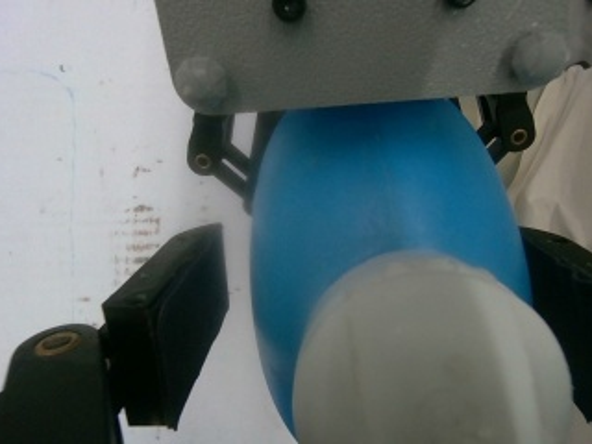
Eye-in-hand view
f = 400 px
Relative to the camera, the surface at (x=34, y=174) sits at a depth of 14.4 inches.
Looking at the surface at (x=67, y=333) and the surface at (x=86, y=172), what sits nearer the lens is the surface at (x=67, y=333).
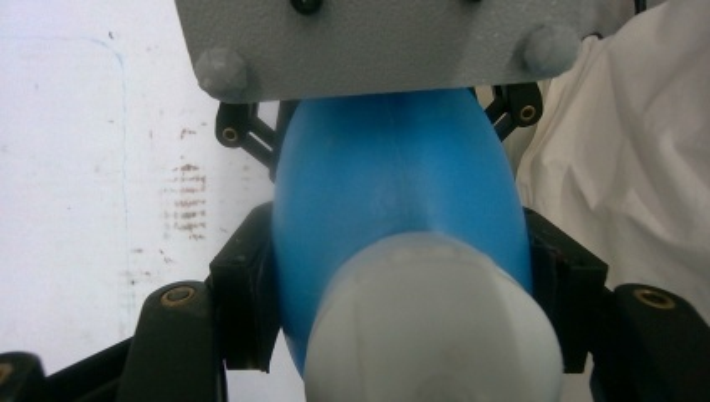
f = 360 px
Relative to the camera, the surface at (x=446, y=111) sits at a depth of 3.1 inches.
Looking at the surface at (x=598, y=293) and the surface at (x=685, y=295), what sits nearer the lens is the surface at (x=598, y=293).
